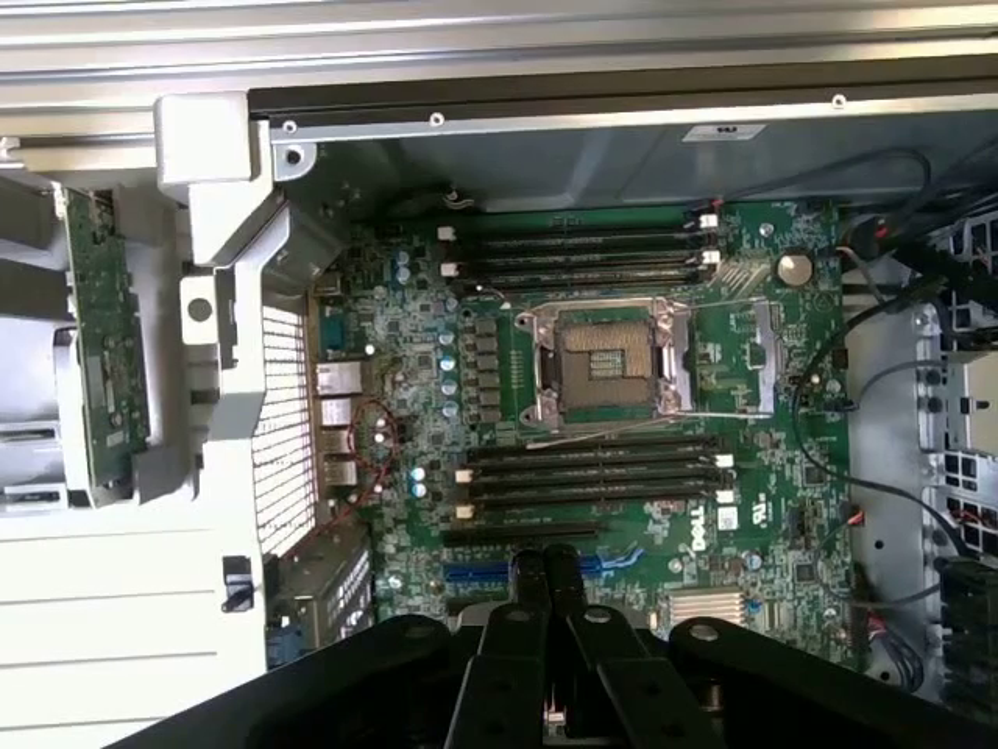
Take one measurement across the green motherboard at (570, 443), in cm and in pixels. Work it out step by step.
Actual size ~ 25.2 cm
Endpoints: (359, 452), (791, 435)
Size in pixels = sqrt((791 - 359)**2 + (452 - 435)**2) = 432 px
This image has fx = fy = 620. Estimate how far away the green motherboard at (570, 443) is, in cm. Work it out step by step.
Depth = focal length * actual size / size in pixels = 620 * 25.2 / 432 = 36.2 cm
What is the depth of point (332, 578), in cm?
28.0
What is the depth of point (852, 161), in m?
0.283
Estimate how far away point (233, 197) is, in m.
0.210
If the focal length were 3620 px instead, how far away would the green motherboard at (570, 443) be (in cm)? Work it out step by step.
Depth = focal length * actual size / size in pixels = 3620 * 25.2 / 432 = 211.2 cm
